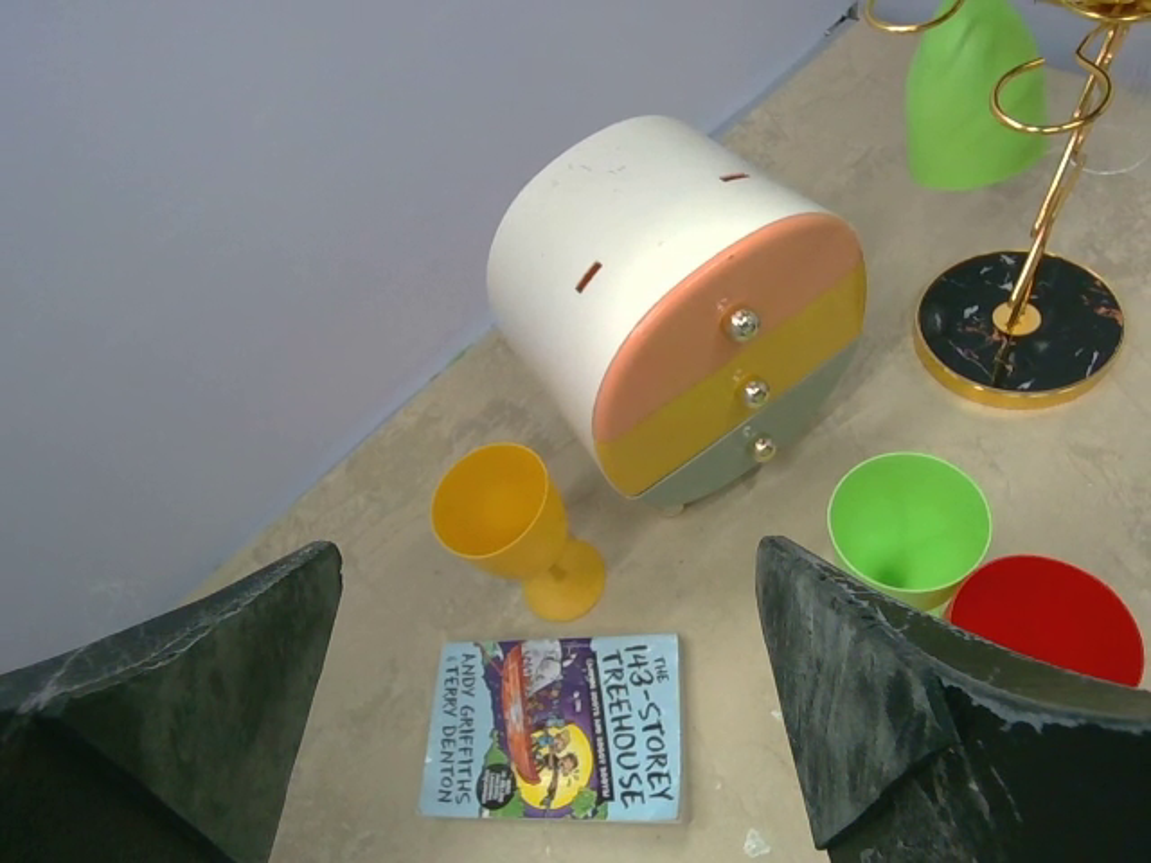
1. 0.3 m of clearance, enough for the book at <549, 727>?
Yes.
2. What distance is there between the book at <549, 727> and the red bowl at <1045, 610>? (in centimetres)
Roughly 33.8 cm in a straight line.
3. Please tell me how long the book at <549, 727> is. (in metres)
About 0.197 m, I think.
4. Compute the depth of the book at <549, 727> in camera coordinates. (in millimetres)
524 mm or so.
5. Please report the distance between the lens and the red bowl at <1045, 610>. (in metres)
Its depth is about 0.365 m.
